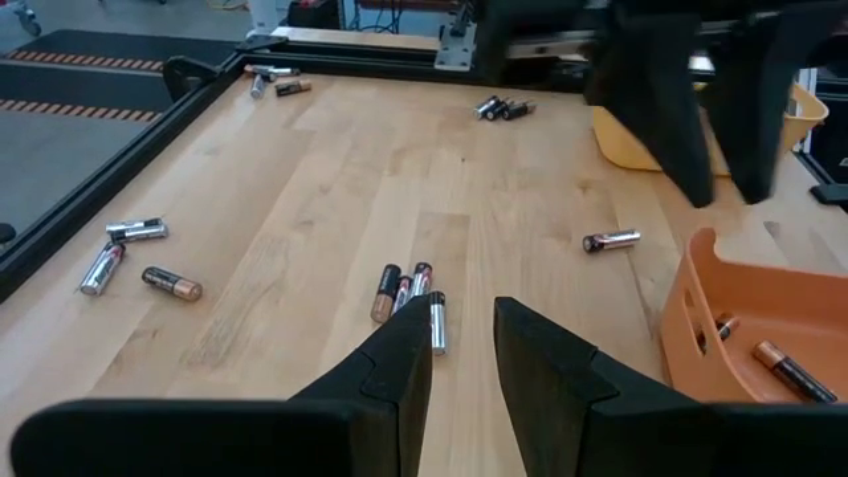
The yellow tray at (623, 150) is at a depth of 18.0 in.
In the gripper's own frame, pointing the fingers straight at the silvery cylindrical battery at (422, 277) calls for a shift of 0.6 in to the left and 3.4 in down.
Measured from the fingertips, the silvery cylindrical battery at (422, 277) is 9.1 in away.
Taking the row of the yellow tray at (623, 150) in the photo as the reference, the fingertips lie below it.
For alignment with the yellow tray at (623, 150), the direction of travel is right.
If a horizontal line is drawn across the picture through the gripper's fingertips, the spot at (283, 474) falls below it.
